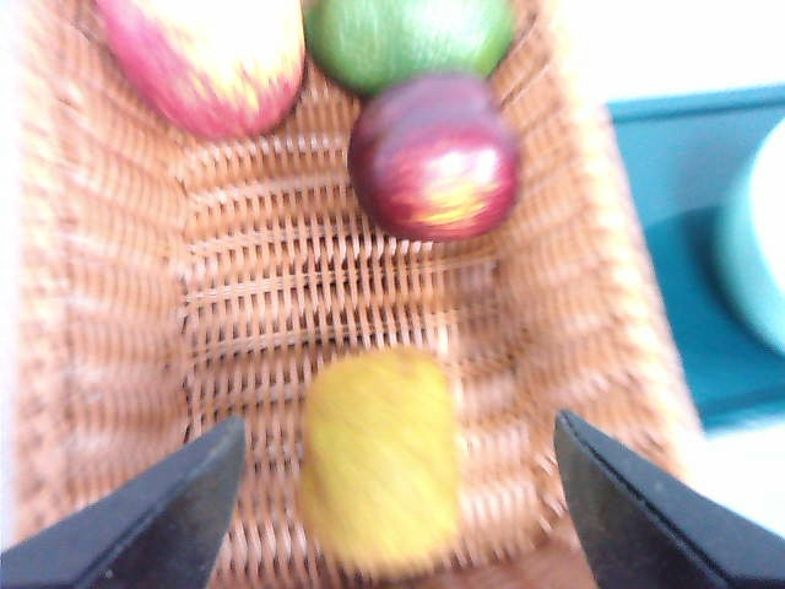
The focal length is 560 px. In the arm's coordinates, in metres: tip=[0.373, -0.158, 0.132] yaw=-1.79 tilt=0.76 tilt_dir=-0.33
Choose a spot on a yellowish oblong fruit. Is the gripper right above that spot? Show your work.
Yellowish oblong fruit: pixel (379, 459)
Spot straight below the gripper: (390, 454)
Error right in the image ≈ -0.003 m
Error up in the image ≈ -0.001 m
Image right, in the arm's axes = (cos(yaw), sin(yaw)) = (cos(-1.79), sin(-1.79)) = (-0.217, -0.976)
Image up, in the arm's axes = (-sin(yaw), cos(yaw)) = (0.976, -0.217)
Move = error right × image right + error up × image up = -0.003 × (-0.217, -0.976) + (-0.001) × (0.976, -0.217) = (0.000, 0.003) m
Target = tip + move = (0.373, -0.158) + (0.000, 0.003) = (0.373, -0.155) m
Distance to move = √(0.000² + 0.003²) = 0.003 m
Lined up (within 0.02 m)? 0.003 < 0.02, so yes
